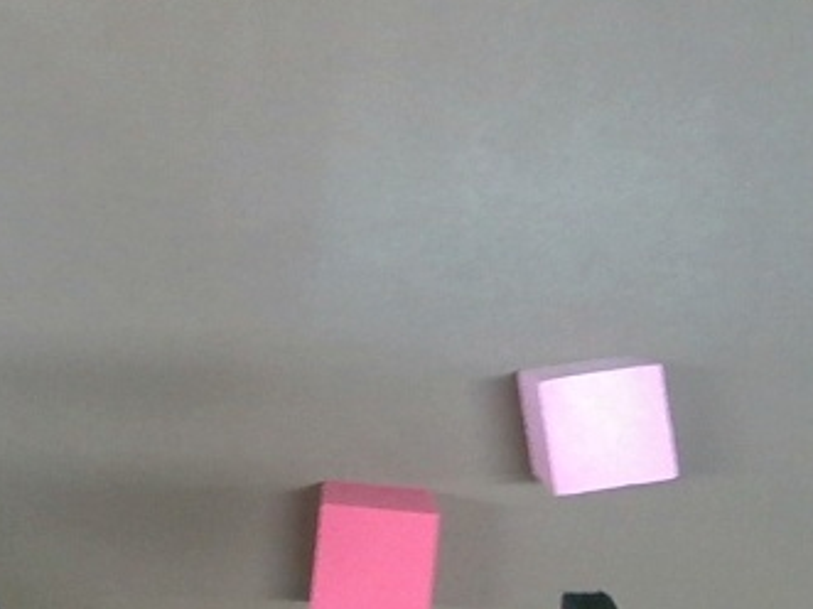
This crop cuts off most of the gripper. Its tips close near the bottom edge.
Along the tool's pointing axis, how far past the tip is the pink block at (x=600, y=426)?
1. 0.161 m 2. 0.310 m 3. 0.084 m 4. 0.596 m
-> 2
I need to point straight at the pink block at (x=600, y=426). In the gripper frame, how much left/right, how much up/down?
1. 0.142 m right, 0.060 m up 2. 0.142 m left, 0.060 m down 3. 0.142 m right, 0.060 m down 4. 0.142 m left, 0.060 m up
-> 3
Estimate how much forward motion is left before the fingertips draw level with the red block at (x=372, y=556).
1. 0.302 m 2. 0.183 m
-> 1
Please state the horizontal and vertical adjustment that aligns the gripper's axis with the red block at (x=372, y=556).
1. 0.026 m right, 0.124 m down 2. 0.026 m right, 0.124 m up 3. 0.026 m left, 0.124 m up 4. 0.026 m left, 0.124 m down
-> 1
